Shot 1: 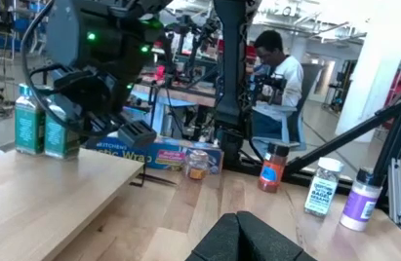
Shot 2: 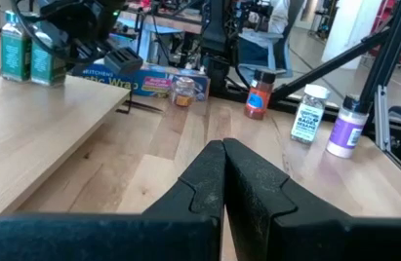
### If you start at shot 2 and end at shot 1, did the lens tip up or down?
Up.

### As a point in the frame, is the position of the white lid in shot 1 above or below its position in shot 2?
Below.

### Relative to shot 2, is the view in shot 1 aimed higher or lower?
Higher.

